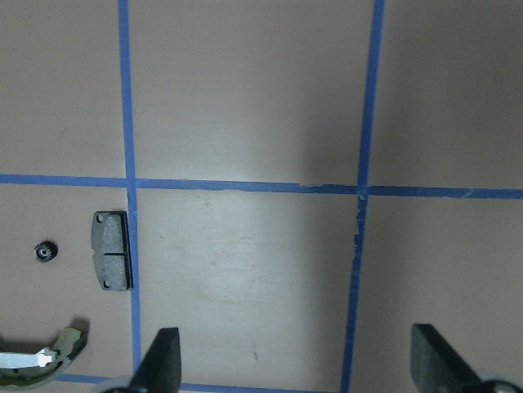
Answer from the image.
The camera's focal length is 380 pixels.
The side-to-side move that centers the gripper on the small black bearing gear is 25.0 centimetres left.
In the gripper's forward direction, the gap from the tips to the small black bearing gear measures 24.6 centimetres.
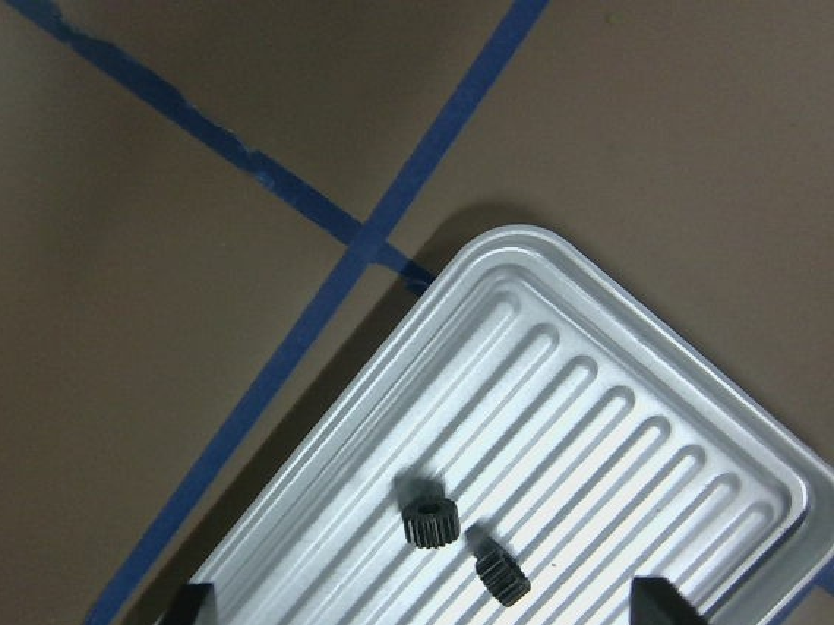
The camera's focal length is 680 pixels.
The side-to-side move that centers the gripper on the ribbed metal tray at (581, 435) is 7.3 centimetres right.
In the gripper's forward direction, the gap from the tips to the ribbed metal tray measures 11.3 centimetres.
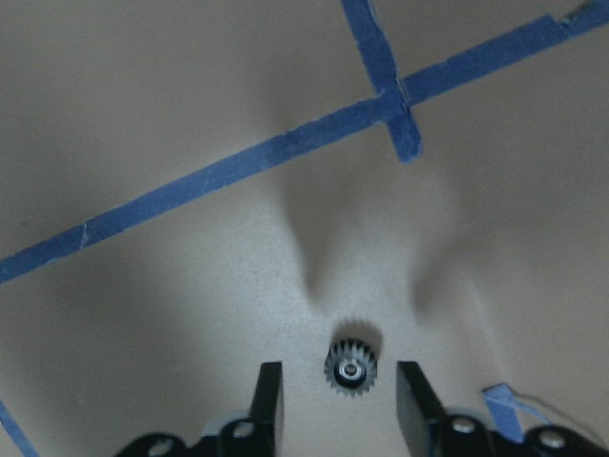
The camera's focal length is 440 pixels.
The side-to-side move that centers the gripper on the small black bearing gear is 0.7 centimetres right.
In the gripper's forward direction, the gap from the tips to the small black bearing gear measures 2.9 centimetres.
